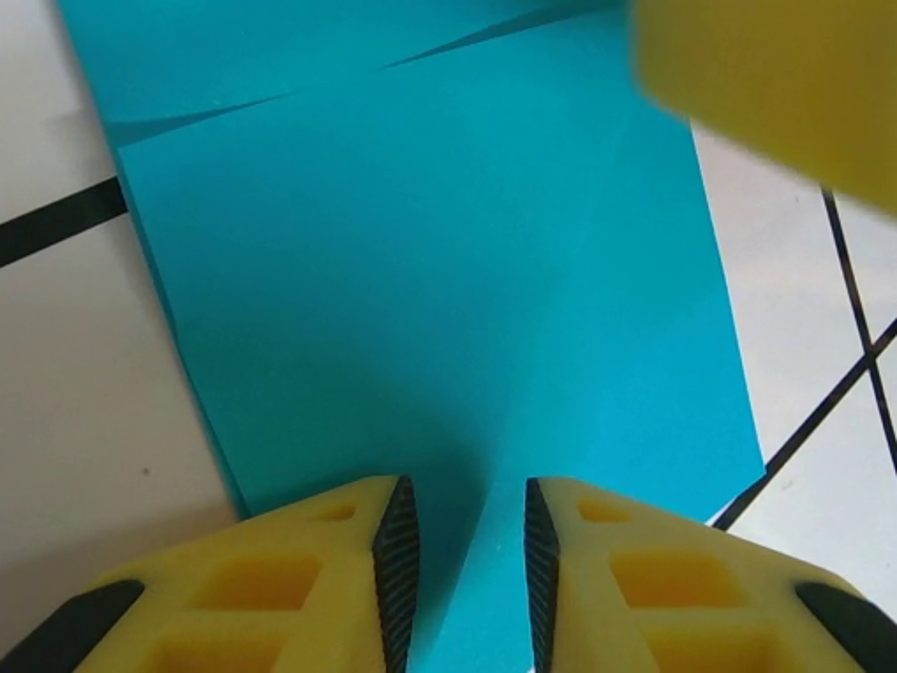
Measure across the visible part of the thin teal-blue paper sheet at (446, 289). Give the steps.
Physical size ≈ 7.4 cm
Opposite edges: (384, 71), (521, 550)
Size in the image = √((521 − 384)² + (550 − 71)²) = 498 px
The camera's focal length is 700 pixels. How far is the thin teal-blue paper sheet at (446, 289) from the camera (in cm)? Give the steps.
Distance from the camera = focal length × physical size ÷ size in the image = 700 × 7.4 ÷ 498 = 10.4 cm
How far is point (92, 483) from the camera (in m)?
0.075
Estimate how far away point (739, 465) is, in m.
0.137
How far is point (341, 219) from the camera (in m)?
0.090
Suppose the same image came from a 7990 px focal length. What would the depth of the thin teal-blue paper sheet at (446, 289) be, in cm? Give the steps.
Distance from the camera = focal length × physical size ÷ size in the image = 7990 × 7.4 ÷ 498 = 118.7 cm
